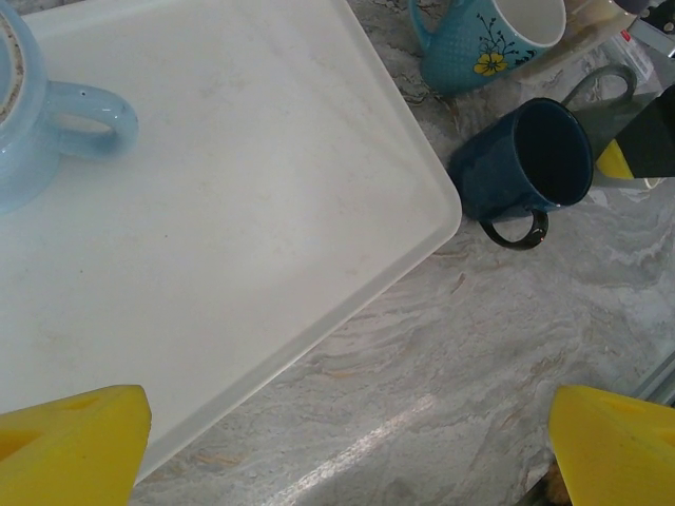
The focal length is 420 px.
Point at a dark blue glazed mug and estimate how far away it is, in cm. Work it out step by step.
Pixel: (550, 171)
Edges: (475, 219), (575, 119)
Size in the image = √((575 − 475)² + (219 − 119)²) = 141 px
True size ≈ 11.4 cm
Depth = focal length × true size ÷ size in the image = 420 × 11.4 ÷ 141 = 34.0 cm
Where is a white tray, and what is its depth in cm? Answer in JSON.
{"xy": [181, 268], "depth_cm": 27.2}
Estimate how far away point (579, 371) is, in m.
0.417
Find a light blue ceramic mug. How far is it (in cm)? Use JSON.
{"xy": [483, 39], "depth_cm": 31.2}
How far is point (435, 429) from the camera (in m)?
0.337
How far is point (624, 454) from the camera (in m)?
0.069
